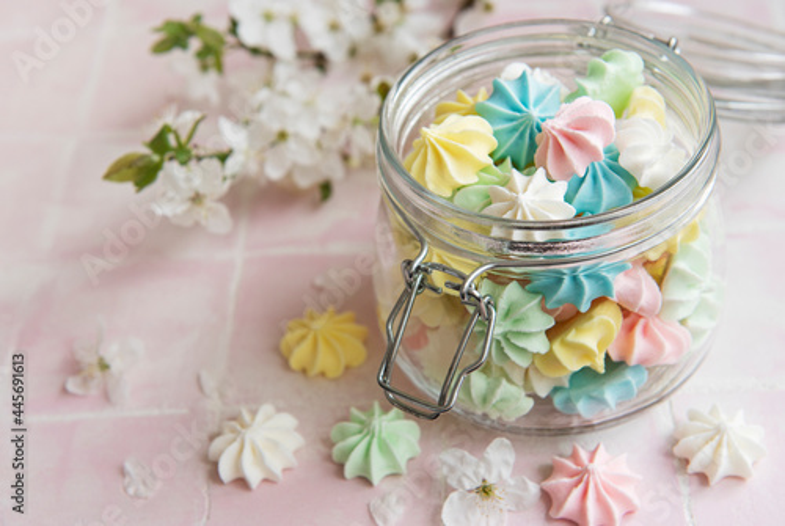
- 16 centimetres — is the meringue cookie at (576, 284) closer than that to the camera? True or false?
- False
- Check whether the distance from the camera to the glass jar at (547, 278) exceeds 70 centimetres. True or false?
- False
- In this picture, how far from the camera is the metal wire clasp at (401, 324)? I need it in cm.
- 38.6 centimetres
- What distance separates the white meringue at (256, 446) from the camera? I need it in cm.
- 42.1 centimetres
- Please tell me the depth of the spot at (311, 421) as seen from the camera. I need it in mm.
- 438 millimetres
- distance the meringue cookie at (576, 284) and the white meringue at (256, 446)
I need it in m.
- 0.116 metres
